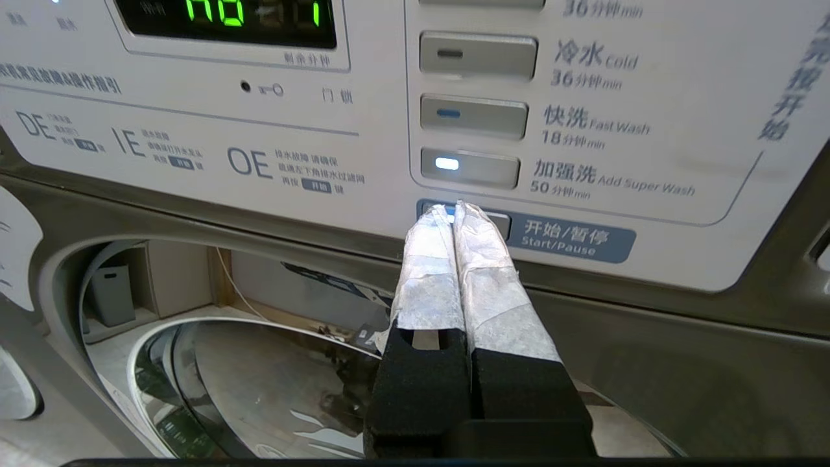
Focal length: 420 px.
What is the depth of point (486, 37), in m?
0.118
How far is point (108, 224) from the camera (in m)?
0.228
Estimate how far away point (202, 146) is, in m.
0.172
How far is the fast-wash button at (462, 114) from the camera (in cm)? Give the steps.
Physical size ≈ 3.4 cm
Endpoints: (420, 109), (526, 122)
Size in the image = sqrt((526 - 420)^2 + (122 - 109)^2) = 107 px
Depth = focal length * physical size / size in the image = 420 * 3.4 / 107 = 13.3 cm
